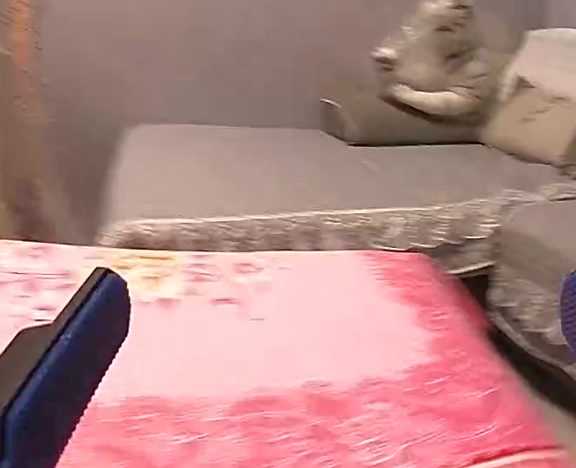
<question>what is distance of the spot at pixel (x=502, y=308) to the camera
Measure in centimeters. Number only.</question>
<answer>126</answer>
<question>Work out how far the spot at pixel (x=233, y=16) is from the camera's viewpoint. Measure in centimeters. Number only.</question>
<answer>189</answer>
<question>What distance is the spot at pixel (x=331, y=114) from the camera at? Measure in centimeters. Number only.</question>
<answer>201</answer>
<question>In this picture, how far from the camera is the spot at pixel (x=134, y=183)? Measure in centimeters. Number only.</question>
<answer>133</answer>
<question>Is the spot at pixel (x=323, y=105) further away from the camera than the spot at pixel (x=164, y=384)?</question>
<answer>yes</answer>
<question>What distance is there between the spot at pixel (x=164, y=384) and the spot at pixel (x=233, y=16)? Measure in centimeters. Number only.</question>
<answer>173</answer>
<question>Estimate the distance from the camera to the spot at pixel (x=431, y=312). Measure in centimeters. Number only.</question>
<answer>54</answer>
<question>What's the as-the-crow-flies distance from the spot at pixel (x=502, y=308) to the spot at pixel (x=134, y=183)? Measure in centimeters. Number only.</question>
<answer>98</answer>
